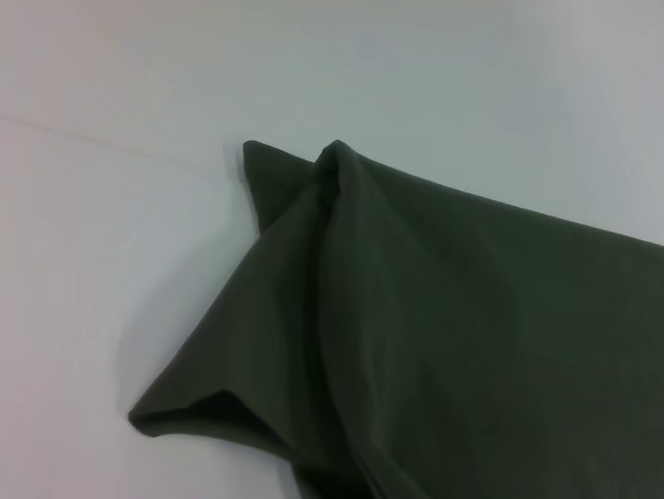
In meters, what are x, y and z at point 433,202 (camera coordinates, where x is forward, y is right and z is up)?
(0.333, 0.051, 0.023)

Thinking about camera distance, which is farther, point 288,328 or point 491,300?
point 491,300

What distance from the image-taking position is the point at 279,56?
0.371 meters

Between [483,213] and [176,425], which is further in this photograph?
[483,213]

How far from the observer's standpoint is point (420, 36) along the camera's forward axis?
466 millimetres

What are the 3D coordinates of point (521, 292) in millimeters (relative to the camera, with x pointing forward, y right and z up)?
(323, 92, -21)

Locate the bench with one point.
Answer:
(91, 209)

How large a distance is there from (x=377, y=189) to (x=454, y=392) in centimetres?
10.4

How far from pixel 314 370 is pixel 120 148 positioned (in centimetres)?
12.3

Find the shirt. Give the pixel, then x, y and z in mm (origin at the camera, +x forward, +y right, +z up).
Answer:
[437,340], at (281, 45, -39)

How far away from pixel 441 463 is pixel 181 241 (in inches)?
5.07

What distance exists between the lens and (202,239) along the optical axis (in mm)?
262

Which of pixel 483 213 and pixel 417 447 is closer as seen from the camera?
pixel 417 447

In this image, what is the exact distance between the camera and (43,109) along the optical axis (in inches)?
10.57

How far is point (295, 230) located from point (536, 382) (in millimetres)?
124

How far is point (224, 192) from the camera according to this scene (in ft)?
0.931

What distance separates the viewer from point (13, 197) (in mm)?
236

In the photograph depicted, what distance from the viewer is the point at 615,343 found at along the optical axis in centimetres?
33.5

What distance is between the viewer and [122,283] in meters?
0.233
